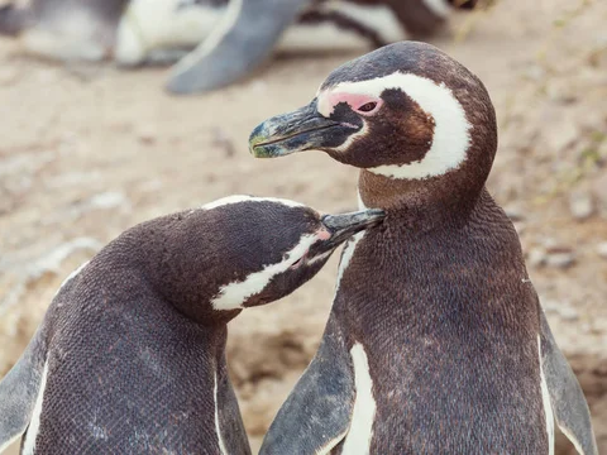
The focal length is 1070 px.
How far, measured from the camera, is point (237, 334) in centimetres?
370

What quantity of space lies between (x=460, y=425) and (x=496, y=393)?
0.35 feet

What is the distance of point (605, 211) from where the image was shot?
418 centimetres

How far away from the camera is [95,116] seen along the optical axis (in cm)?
544

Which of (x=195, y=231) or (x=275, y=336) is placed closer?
(x=195, y=231)

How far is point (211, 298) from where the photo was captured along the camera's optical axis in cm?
244

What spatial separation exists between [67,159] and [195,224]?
2643mm

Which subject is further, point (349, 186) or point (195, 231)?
point (349, 186)

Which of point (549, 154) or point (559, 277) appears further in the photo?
point (549, 154)

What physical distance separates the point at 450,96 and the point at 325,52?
4035 millimetres

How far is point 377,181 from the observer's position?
2.44m

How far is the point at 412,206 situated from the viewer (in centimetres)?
238

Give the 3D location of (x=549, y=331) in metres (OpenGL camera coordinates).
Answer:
(0.60, -0.26, -2.63)

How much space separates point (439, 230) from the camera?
2.37m

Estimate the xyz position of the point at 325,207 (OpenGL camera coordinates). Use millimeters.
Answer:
(89, 78, -4284)

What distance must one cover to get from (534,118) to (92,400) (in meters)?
3.06

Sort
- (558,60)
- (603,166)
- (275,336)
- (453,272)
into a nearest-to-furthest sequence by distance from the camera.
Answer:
1. (453,272)
2. (275,336)
3. (603,166)
4. (558,60)

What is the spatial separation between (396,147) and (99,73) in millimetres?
4145

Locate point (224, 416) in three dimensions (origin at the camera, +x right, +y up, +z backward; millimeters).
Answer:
(-191, -457, -2593)

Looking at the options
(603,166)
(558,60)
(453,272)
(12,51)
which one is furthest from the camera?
(12,51)

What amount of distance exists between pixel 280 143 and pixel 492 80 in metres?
3.20

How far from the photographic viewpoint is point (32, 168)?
4.87 m

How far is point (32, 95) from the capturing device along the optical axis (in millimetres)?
5791
